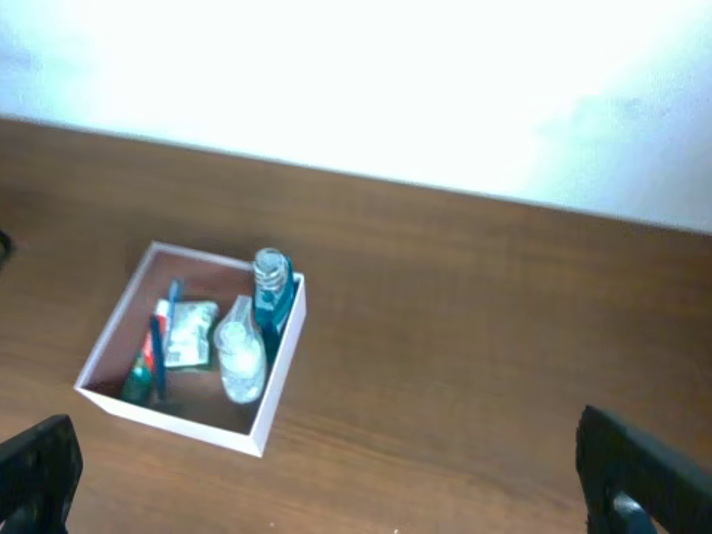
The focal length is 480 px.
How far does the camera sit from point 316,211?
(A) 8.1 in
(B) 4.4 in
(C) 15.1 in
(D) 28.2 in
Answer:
(D)
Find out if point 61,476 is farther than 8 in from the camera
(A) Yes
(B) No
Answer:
(B)
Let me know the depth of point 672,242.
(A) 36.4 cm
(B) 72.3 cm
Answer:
(B)
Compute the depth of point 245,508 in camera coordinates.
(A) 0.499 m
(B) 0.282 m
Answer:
(A)
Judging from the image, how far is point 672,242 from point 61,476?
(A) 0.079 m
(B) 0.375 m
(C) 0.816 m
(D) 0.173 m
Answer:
(C)
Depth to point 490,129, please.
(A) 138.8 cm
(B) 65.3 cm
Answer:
(B)
